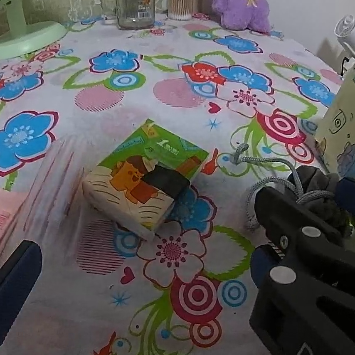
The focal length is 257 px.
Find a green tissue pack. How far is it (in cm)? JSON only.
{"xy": [144, 181], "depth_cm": 15.1}
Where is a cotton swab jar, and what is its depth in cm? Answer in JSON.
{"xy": [179, 2], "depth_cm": 45.2}
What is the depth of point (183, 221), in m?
0.16
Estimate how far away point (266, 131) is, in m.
0.22
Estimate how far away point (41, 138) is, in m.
0.22
